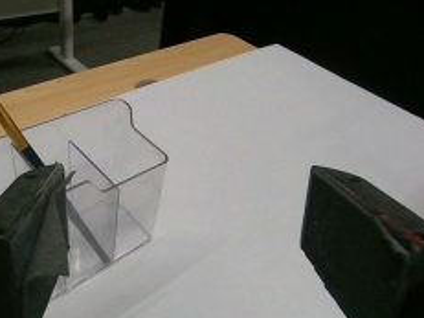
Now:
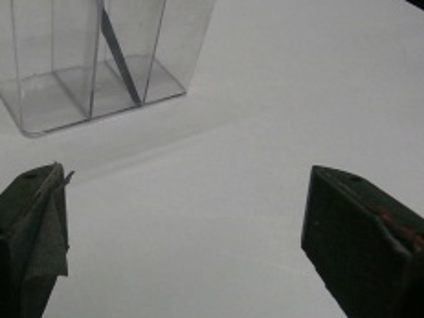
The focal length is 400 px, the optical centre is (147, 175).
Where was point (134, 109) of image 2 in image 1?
[105, 268]
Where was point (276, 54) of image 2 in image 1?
[231, 171]
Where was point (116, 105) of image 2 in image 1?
[88, 268]
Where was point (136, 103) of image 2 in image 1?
[106, 263]
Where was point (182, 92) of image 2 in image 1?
[147, 239]
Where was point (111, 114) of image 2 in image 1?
[84, 280]
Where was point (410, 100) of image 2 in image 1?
hidden
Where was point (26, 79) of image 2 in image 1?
hidden
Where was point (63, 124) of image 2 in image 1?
hidden
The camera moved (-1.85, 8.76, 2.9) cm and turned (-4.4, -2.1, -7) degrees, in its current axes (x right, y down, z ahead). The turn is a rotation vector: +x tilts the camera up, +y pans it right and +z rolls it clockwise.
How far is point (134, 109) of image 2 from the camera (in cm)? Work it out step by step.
Match in image 1: (105, 268)
Lens distortion: small
Without the rotation = (105, 268) rotated by (4.4, 2.1, 7) degrees = (111, 231)
Disparity in y = 231 − 109 = 122 px
Pixels from centre = 231 − 175 = 56 px
Depth = (focal length × move down − pixels from centre × move ahead) ÷ disparity = (400 × 8.76 − 56 × 2.9) ÷ 122 = (3504 − 162.4) ÷ 122 = 3341.6 ÷ 122 = 27.4 cm
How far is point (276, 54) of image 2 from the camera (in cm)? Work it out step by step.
Match in image 1: (231, 171)
Lens distortion: small
Without the rotation = (231, 171) rotated by (4.4, 2.1, 7) degrees = (248, 151)
Disparity in y = 151 − 54 = 97 px
Pixels from centre = 151 − 175 = -24 px
Depth = (focal length × move down − pixels from centre × move ahead) ÷ disparity = (400 × 8.76 − (-24) × 2.9) ÷ 97 = (3504 − (-69.6)) ÷ 97 = 3573.6 ÷ 97 = 36.8 cm
